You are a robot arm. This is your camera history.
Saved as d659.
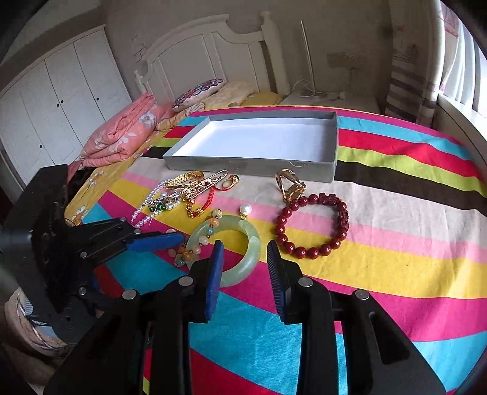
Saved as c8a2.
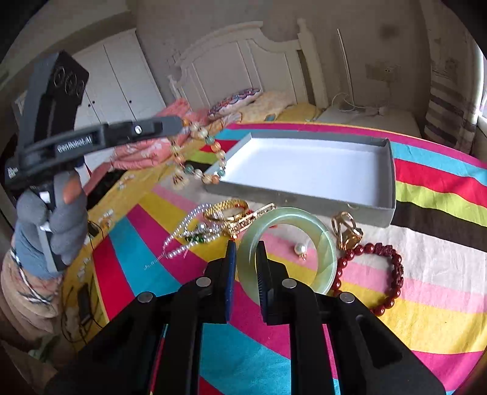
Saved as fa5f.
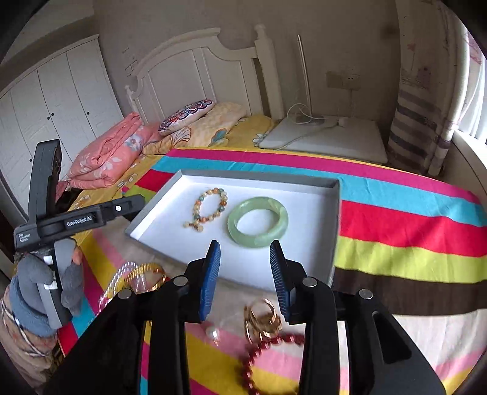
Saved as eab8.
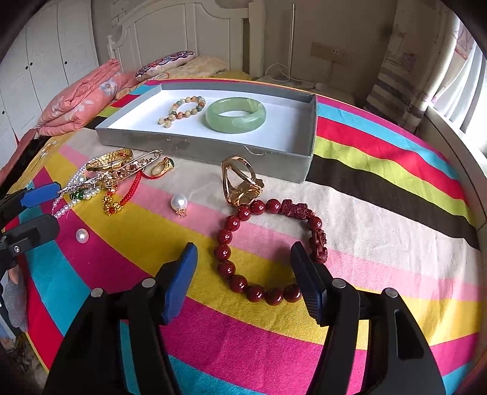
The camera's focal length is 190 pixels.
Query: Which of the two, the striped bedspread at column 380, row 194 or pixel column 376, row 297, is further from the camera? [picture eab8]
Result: striped bedspread at column 380, row 194
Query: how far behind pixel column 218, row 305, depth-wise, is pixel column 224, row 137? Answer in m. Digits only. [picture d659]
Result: 0.221
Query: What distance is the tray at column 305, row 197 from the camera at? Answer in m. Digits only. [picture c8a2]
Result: 0.211
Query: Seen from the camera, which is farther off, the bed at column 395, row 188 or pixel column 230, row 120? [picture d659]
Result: pixel column 230, row 120
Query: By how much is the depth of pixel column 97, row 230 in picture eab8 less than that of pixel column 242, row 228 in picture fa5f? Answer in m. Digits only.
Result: 0.118
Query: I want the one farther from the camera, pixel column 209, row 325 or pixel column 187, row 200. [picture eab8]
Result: pixel column 187, row 200
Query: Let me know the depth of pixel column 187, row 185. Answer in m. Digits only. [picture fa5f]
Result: 0.358
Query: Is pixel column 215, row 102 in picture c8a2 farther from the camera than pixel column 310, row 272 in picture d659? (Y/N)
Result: Y
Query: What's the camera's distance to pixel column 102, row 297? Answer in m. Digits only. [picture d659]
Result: 0.094
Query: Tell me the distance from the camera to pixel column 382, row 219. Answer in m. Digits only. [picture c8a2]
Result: 0.165
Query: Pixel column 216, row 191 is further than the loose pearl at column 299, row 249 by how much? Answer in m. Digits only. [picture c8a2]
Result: 0.131
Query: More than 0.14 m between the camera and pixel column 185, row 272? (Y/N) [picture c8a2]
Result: Y
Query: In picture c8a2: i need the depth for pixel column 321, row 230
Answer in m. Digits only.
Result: 0.145
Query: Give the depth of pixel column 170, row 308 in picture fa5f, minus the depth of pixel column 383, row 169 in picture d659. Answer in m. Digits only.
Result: -0.150
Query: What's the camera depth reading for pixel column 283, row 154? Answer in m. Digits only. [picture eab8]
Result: 0.145
